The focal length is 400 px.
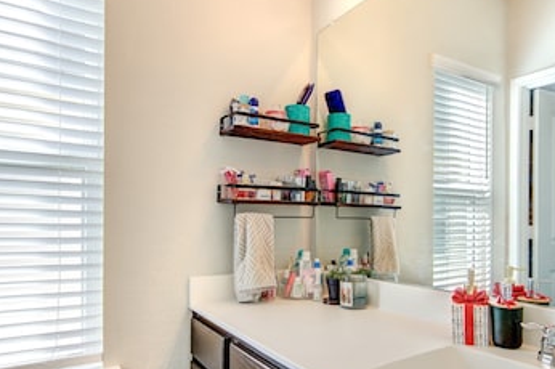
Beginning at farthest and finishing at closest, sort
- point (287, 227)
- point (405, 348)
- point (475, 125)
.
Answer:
point (287, 227), point (475, 125), point (405, 348)

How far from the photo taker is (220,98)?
1670mm

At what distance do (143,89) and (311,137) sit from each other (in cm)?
68

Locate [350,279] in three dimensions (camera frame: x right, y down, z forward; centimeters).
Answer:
(29, 37, 148)

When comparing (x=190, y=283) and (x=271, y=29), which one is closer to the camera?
(x=190, y=283)

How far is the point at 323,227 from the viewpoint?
5.78 feet

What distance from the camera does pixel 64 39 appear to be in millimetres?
1417

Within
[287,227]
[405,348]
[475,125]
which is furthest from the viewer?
[287,227]

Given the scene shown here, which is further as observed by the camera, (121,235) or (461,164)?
(121,235)

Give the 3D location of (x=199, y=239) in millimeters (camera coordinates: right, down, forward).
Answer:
(-301, 229, 1586)

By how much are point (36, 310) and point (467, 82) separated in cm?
152

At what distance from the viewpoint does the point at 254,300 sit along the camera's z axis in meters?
1.53

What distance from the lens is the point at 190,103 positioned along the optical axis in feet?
5.28

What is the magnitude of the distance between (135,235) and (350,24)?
1.21 m

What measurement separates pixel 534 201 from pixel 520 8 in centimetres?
52

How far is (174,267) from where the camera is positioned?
153 cm

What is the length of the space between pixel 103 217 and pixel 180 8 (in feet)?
2.80

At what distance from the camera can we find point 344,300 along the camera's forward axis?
4.79 ft

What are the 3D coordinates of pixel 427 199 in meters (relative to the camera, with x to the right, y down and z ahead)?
(0.52, 0.06, 1.32)

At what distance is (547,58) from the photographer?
0.99 metres

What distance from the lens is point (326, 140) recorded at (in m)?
1.72

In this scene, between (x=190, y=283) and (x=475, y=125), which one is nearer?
(x=475, y=125)

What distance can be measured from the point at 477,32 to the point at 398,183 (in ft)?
1.77
